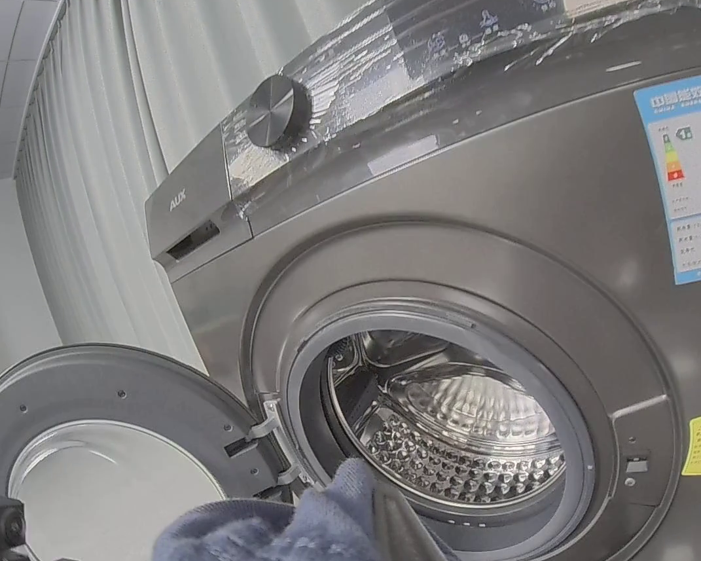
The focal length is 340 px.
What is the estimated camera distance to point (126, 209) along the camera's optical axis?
1.409 m

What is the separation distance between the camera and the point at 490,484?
1.387 feet

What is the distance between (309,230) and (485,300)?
0.485ft

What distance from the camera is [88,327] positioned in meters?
2.227

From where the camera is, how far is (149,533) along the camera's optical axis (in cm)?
31.6

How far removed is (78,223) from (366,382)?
2.235m

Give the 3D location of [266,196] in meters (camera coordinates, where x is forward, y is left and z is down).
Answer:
(0.289, 0.072, -0.074)

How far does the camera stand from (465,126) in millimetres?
190

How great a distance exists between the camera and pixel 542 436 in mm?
497

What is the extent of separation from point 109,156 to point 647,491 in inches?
78.94

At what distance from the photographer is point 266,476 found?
372 millimetres

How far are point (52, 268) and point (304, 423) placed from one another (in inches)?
134.10

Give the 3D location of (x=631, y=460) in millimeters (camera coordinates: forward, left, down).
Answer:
(185, -208, 130)

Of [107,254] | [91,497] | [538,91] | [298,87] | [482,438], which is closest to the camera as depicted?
[538,91]

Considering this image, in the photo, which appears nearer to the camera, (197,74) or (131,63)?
(197,74)

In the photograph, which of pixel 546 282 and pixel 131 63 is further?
pixel 131 63

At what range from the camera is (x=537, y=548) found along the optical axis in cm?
24.1

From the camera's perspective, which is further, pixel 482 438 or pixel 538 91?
pixel 482 438

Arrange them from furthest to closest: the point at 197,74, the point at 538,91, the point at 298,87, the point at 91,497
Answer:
1. the point at 197,74
2. the point at 91,497
3. the point at 298,87
4. the point at 538,91

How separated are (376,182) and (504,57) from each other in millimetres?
113

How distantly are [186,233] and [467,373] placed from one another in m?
0.490

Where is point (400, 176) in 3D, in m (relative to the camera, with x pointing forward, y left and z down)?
(0.222, -0.033, -0.070)

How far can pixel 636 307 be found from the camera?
0.165m
